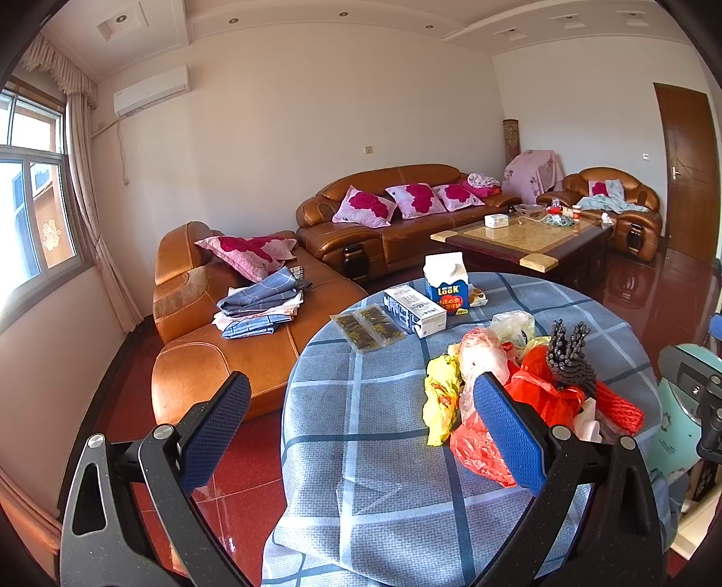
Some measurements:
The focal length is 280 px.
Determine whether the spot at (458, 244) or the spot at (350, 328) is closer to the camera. The spot at (350, 328).
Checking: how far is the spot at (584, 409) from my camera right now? Around 0.6 feet.
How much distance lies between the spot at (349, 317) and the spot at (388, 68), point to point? Around 11.1 feet.
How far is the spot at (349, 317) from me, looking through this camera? Around 1.7 feet.
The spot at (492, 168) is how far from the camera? Around 11.2 feet.
